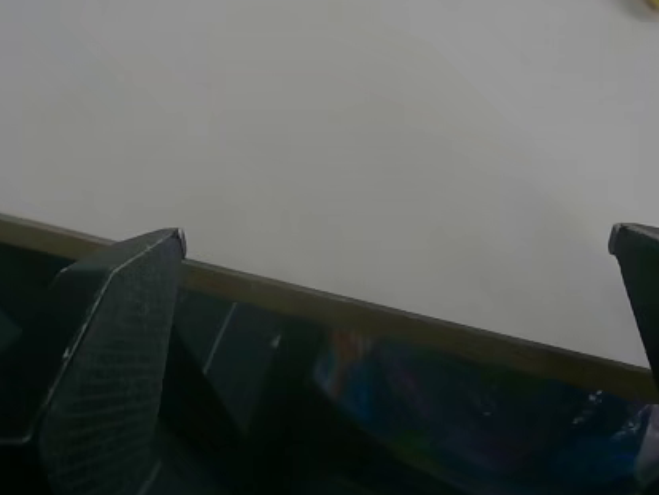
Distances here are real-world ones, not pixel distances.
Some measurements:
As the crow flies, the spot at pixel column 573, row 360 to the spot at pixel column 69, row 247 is 5.2 inches.
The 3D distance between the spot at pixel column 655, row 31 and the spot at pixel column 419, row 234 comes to 4.3 inches.
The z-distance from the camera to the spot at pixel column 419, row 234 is 6.2 inches.
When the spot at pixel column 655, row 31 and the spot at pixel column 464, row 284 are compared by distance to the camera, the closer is the spot at pixel column 464, row 284.
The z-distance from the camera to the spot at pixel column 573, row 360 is 5.5 inches.
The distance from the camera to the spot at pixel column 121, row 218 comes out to 6.7 inches.
